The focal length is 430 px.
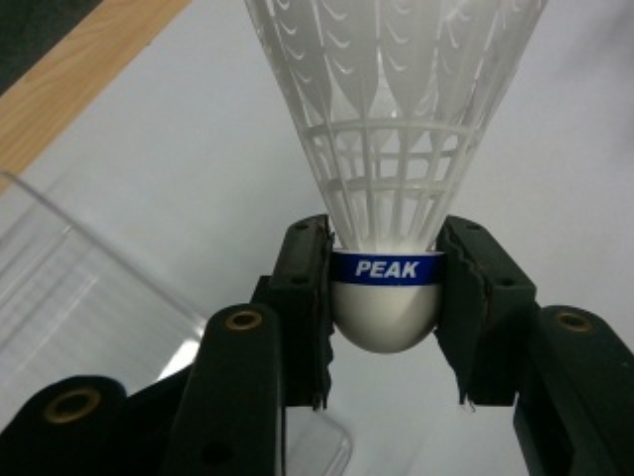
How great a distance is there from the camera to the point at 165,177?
33.2 centimetres

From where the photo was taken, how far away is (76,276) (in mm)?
311

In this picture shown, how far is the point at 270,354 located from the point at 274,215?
0.833 feet

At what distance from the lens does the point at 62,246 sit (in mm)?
320

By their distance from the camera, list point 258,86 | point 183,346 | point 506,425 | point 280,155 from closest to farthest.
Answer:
point 506,425, point 183,346, point 280,155, point 258,86

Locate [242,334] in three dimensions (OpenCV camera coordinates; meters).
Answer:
(-0.012, 0.015, 0.069)

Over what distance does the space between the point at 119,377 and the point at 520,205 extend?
0.298 metres

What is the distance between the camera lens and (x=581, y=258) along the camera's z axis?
285 millimetres

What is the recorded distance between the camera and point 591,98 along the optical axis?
12.82 inches

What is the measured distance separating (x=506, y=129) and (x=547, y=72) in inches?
2.65

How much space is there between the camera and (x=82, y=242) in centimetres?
32.0

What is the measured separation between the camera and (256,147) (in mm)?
335

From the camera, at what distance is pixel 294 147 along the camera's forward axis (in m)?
0.332

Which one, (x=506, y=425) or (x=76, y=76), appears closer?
(x=506, y=425)

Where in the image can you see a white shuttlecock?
[389, 139]

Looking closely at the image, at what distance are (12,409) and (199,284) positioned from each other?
138 mm

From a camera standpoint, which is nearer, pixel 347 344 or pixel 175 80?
pixel 347 344

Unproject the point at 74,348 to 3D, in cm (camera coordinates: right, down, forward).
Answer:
(-16.1, 7.3, 29.5)
